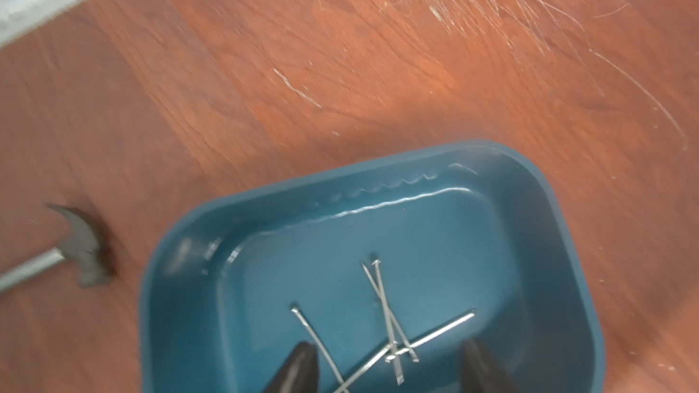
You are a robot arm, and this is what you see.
Query: What lateral correction lines the TCP up with the hammer located at (x=80, y=251)?
Result: Left by 0.223 m.
Query: How much farther forward along the gripper's axis is the hammer located at (x=80, y=251) than the fingertips?
Result: 0.116 m.
